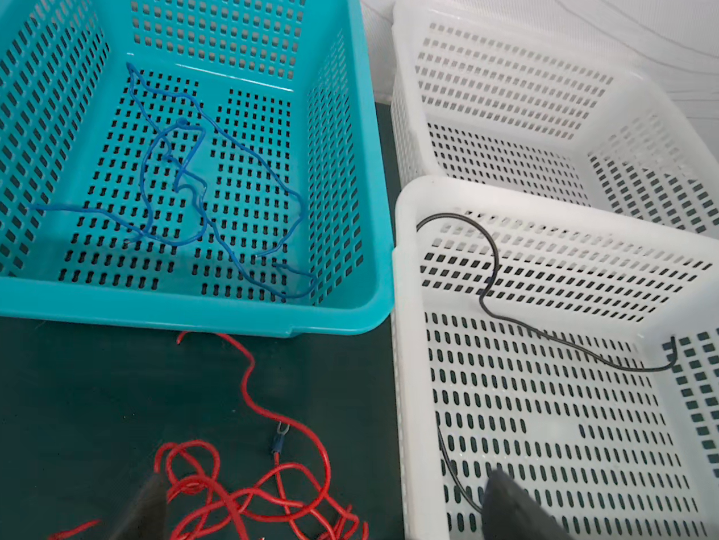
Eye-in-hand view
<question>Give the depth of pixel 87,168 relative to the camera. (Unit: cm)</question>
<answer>30</answer>
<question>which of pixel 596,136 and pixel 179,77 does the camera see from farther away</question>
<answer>pixel 596,136</answer>
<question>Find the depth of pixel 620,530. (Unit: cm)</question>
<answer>31</answer>
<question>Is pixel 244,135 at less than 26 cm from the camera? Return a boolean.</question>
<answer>False</answer>
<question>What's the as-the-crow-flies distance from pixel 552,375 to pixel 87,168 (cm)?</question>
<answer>43</answer>
